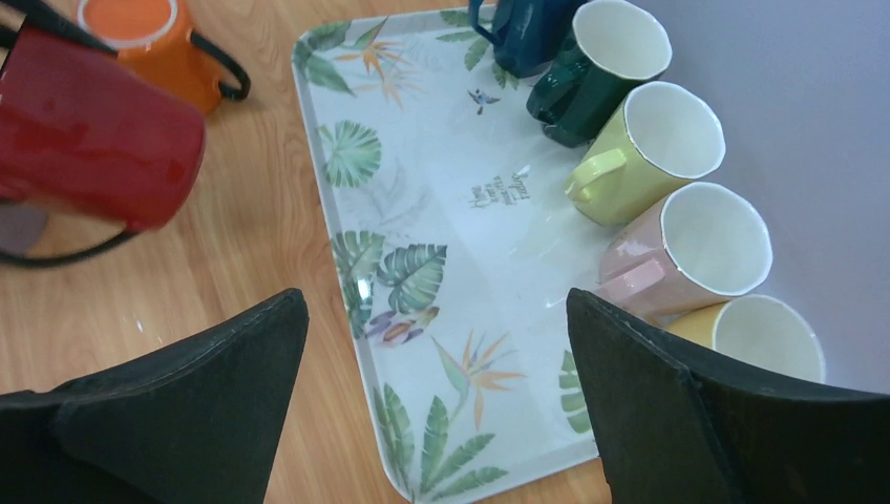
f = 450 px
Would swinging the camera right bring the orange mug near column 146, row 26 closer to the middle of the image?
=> No.
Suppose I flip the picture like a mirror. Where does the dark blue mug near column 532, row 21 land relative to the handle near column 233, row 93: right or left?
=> Left.
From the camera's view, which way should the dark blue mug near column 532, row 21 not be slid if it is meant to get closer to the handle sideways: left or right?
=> Right.
